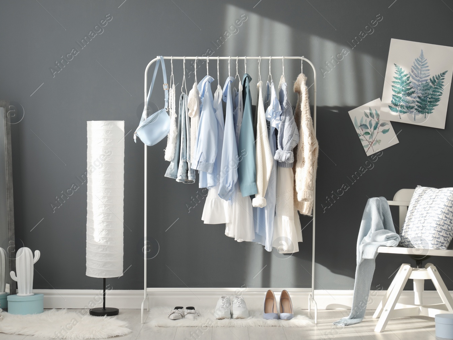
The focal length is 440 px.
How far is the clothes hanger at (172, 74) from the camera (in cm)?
313.9
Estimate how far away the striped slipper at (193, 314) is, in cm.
286.7
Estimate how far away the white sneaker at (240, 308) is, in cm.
286.1
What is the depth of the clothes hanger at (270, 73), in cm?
312.3
